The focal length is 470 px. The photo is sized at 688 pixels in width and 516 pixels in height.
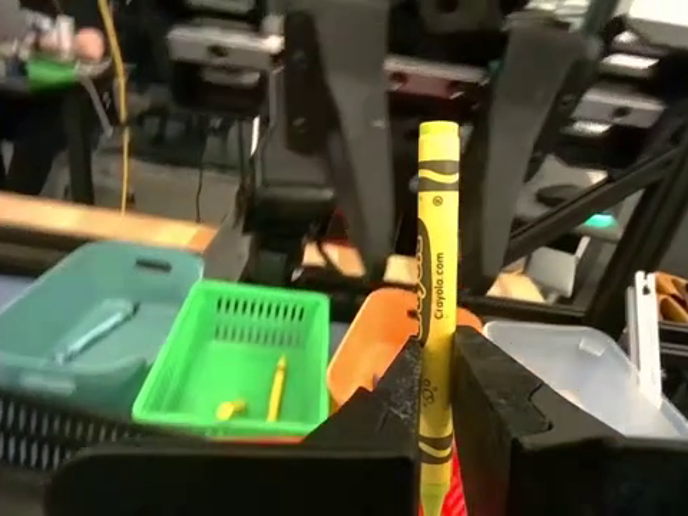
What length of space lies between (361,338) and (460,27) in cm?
29.2

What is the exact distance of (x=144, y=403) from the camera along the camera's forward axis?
277 millimetres

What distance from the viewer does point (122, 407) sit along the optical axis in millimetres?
318

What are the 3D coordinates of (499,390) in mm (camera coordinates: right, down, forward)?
(24, 20, 69)

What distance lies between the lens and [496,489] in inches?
2.35

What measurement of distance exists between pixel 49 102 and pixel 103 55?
0.928ft

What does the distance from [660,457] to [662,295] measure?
1.09 meters

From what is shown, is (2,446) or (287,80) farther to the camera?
(2,446)

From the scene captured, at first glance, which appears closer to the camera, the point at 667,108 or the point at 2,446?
the point at 667,108

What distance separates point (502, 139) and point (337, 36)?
2.13 inches

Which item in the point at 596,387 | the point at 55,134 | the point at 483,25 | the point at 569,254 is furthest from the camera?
the point at 55,134

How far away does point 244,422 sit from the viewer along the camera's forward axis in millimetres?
273

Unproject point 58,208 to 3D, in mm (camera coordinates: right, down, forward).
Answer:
(-348, -60, 590)

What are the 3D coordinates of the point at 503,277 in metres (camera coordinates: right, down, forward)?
(0.225, 0.027, 0.639)

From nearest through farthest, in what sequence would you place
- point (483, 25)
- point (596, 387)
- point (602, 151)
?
point (483, 25) → point (602, 151) → point (596, 387)

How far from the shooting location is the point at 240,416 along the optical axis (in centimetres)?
34.3

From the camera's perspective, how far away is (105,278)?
0.42 metres

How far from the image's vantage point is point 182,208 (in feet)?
8.22

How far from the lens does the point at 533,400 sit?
0.214ft

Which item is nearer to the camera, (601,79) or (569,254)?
(601,79)

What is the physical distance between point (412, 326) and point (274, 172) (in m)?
0.19

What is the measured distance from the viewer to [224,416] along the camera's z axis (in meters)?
0.33

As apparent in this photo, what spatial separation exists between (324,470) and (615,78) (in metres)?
0.18
